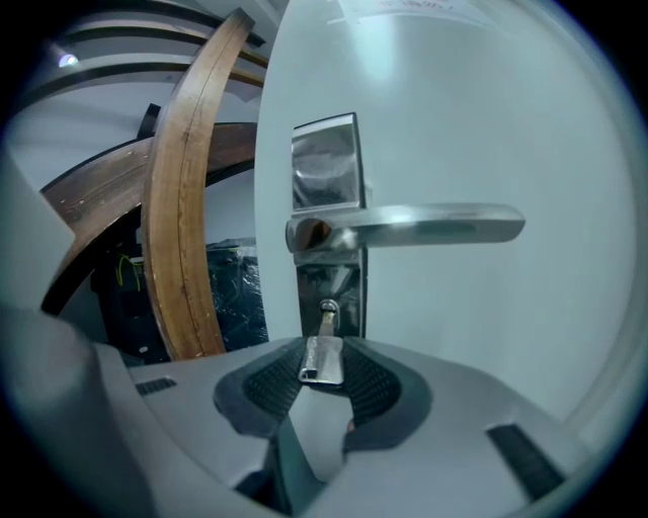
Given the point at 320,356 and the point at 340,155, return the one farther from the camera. point at 340,155
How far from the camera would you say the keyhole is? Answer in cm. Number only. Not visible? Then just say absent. 14.0
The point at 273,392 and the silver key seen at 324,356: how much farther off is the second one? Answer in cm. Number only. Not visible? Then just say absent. 3.1
